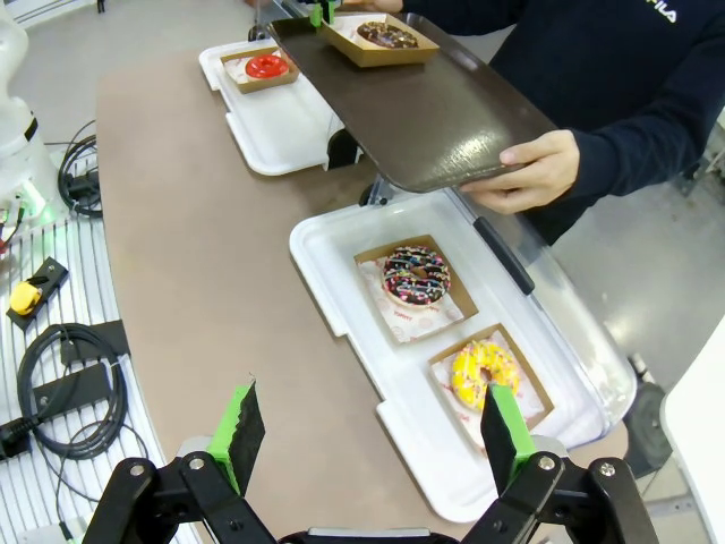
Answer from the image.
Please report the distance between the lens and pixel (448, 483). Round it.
45 centimeters
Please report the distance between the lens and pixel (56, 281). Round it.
62 centimeters
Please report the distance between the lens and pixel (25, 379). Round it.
51 centimeters
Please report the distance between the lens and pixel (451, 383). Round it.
50 centimeters
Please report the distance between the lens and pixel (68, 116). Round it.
172 centimeters
